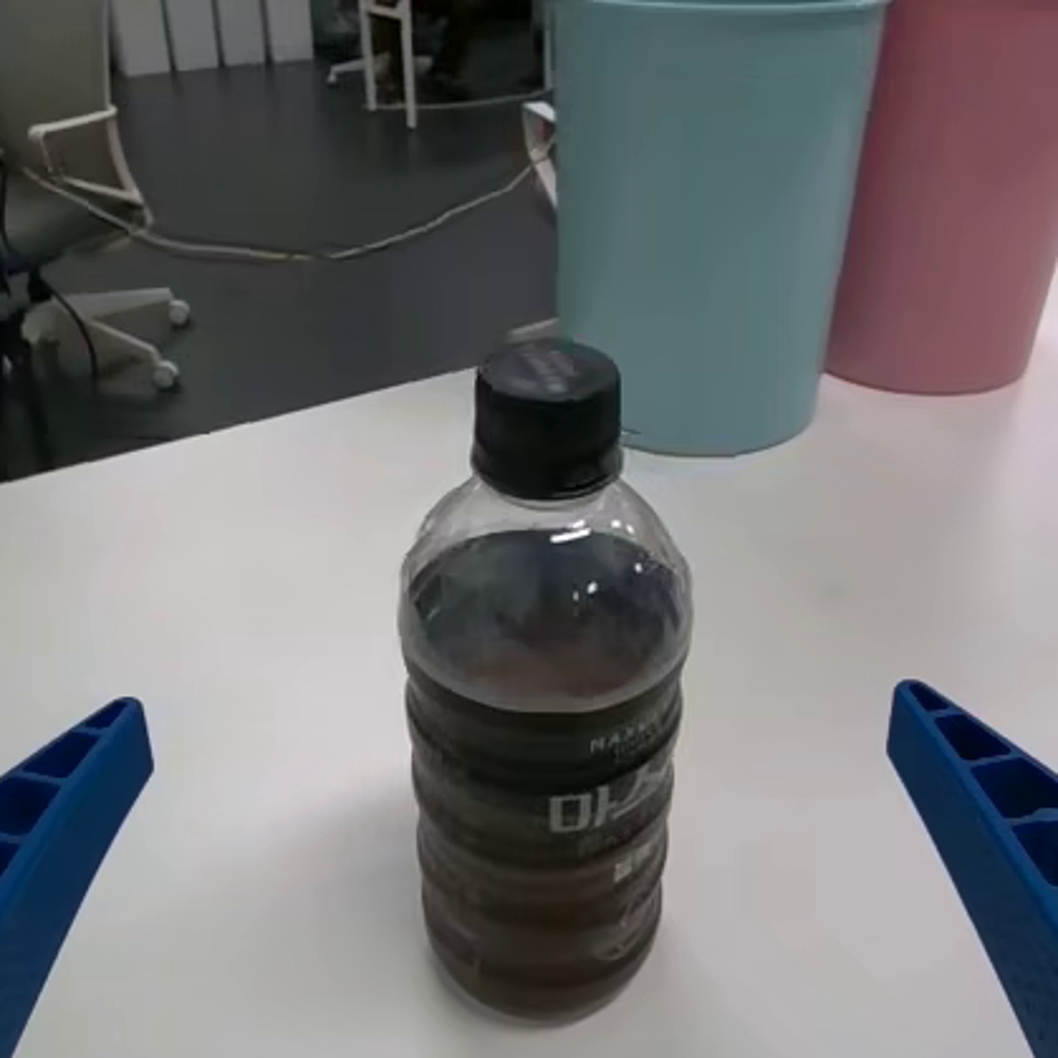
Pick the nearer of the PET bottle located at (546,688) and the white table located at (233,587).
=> the PET bottle
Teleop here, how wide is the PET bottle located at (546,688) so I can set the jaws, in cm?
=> 6.1 centimetres
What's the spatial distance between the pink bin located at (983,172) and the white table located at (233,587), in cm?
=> 42.6 centimetres
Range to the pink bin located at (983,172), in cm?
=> 51.2 centimetres
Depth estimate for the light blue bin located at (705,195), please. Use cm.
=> 44.9 centimetres
